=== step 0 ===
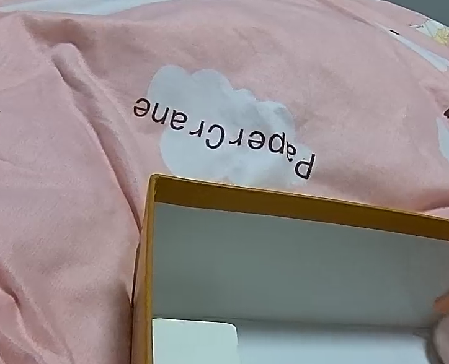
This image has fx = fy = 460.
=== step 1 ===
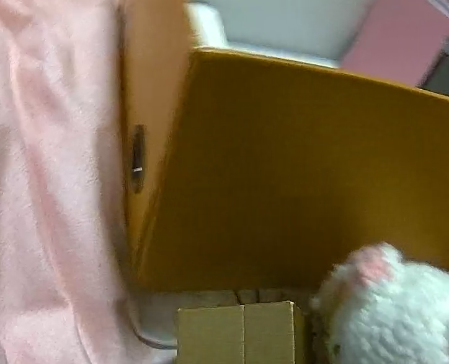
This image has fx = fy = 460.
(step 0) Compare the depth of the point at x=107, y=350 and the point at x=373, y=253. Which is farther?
The point at x=373, y=253.
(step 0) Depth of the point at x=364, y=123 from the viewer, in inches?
17.4 in.
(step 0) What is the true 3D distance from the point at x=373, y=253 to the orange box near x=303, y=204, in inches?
2.6 in.
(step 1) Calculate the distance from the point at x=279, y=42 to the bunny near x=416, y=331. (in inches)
10.8 in.
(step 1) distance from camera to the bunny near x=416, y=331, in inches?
5.0 in.
